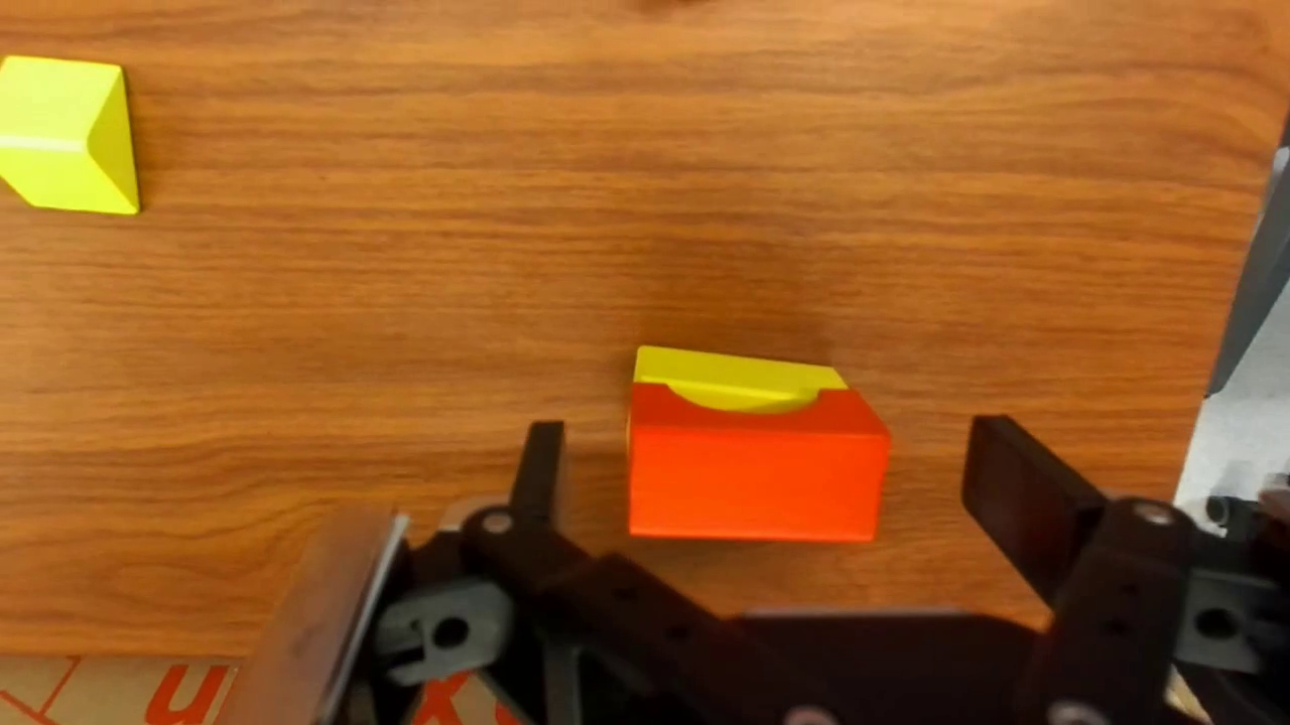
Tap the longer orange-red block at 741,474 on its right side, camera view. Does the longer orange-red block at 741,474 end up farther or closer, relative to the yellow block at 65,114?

Closer.

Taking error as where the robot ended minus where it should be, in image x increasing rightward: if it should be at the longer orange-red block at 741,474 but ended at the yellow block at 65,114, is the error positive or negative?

Negative.

